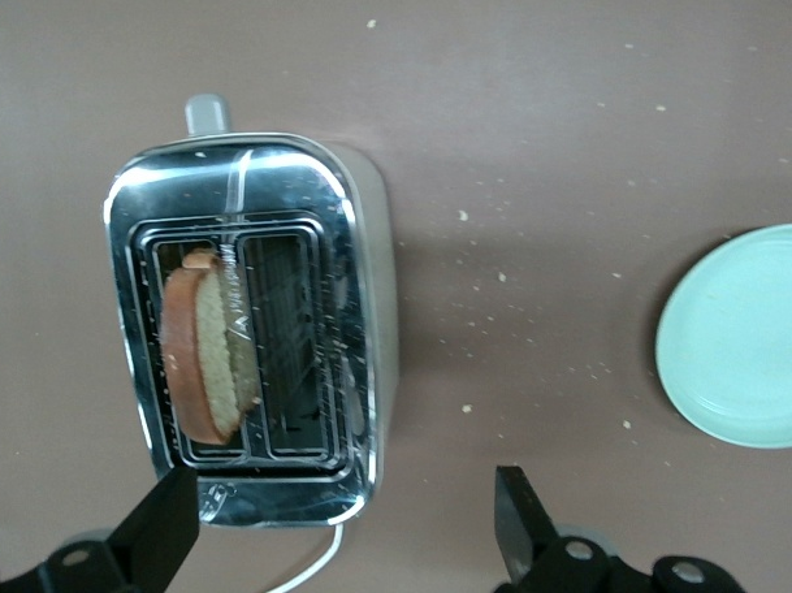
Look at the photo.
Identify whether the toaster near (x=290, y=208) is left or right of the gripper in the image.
left
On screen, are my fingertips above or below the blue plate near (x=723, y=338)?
below
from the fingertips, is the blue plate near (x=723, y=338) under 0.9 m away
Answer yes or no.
yes
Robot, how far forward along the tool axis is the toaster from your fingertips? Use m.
0.117
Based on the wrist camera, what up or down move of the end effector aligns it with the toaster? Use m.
up by 0.094
